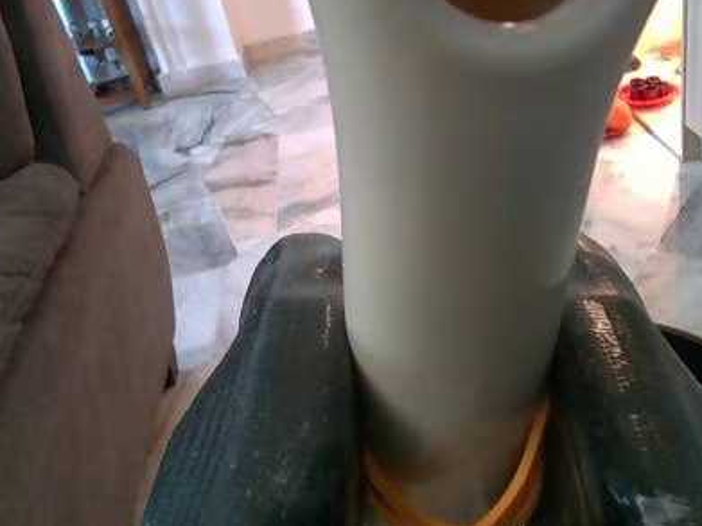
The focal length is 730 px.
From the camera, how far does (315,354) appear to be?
6.6 cm

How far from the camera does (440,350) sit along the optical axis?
63 millimetres

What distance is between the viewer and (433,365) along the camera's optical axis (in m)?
0.064

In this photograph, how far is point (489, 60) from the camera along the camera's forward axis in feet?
0.234

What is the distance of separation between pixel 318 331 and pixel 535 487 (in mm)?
24

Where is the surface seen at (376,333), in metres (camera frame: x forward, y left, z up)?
(0.065, -0.002, -0.006)

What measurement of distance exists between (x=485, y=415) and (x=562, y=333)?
0.42 inches

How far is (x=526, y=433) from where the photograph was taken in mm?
68

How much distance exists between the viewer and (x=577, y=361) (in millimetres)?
65

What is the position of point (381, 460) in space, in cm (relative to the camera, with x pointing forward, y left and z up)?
(7.2, -0.3, -1.9)

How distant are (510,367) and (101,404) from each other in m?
0.894

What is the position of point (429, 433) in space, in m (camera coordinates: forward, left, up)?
(0.068, -0.007, -0.016)

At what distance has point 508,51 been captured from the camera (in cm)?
7.1

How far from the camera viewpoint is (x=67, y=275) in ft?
2.876

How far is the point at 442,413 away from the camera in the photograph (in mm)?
67
